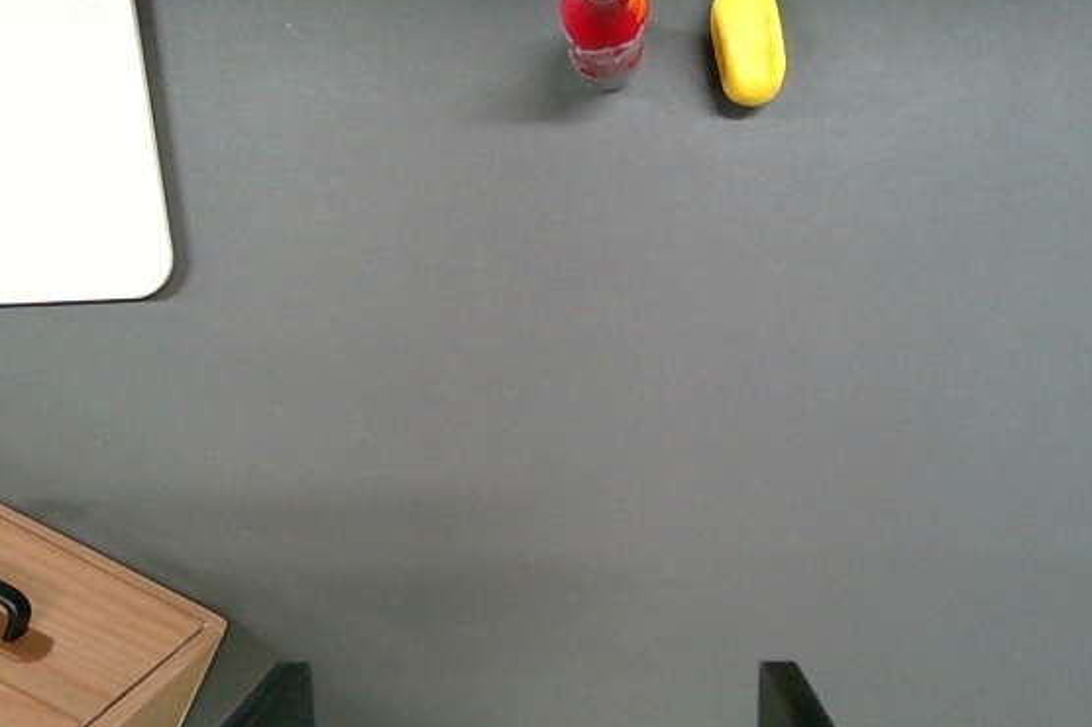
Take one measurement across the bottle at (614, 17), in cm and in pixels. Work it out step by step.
True size ~ 5.0 cm
Edge pixels: (560, 17), (647, 17)
Size in pixels = 647 - 560 = 87 px
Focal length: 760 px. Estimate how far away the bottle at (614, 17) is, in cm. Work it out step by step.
Depth = focal length * true size / size in pixels = 760 * 5.0 / 87 = 43.7 cm
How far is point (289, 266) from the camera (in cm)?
58.5
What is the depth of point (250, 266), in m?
0.586
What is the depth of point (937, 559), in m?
0.620
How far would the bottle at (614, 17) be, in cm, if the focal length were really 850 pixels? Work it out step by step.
Depth = focal length * true size / size in pixels = 850 * 5.0 / 87 = 48.9 cm
